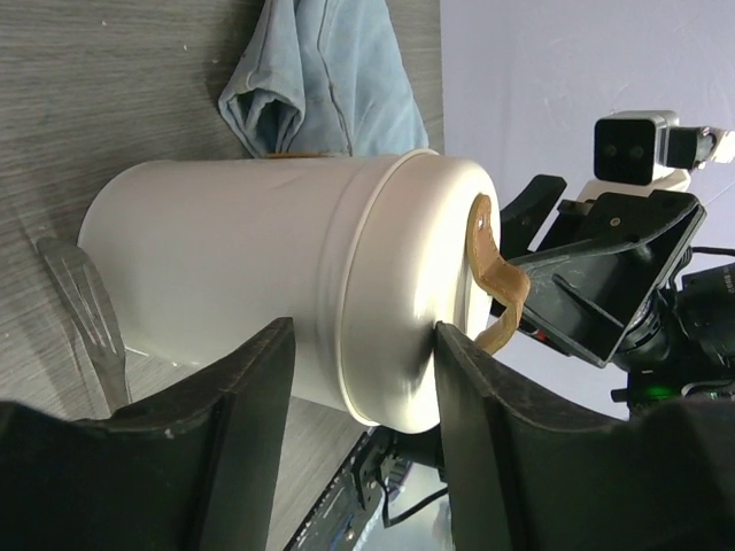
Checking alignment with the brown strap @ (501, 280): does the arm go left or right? Right.
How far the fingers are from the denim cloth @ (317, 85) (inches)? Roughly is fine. 8 inches.
